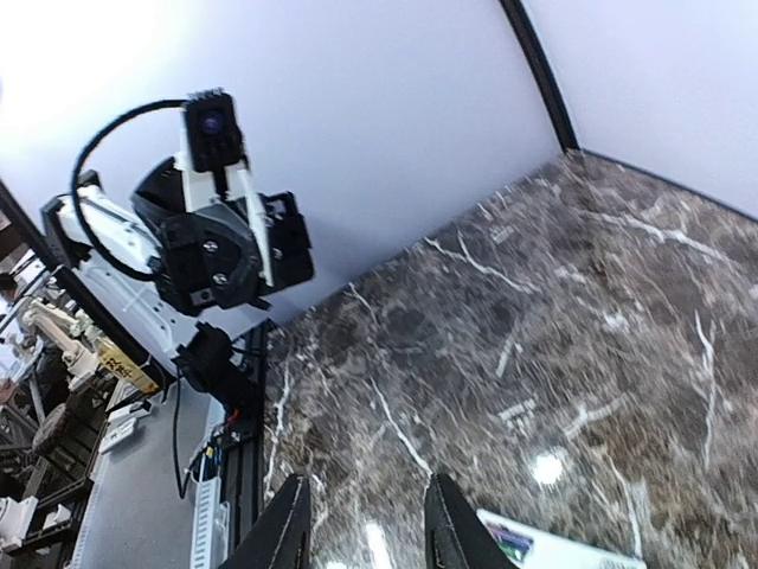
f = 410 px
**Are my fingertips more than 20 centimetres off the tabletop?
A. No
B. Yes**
B. Yes

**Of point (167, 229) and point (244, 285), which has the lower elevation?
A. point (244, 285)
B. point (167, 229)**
A. point (244, 285)

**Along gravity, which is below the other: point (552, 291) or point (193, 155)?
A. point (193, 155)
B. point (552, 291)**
B. point (552, 291)

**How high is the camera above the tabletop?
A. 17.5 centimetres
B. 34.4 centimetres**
B. 34.4 centimetres

